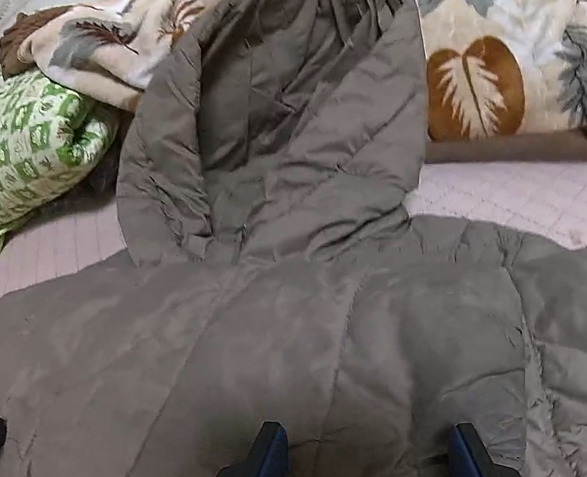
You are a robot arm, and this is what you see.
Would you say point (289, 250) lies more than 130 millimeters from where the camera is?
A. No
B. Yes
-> B.
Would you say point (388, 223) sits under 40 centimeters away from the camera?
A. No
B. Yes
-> B.
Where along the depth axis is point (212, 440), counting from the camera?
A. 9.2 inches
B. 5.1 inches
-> B.
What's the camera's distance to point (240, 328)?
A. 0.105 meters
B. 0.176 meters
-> B.
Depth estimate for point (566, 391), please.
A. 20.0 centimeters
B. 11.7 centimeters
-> B.
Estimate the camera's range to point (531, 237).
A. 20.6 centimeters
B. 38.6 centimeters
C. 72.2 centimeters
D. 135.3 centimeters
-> A.
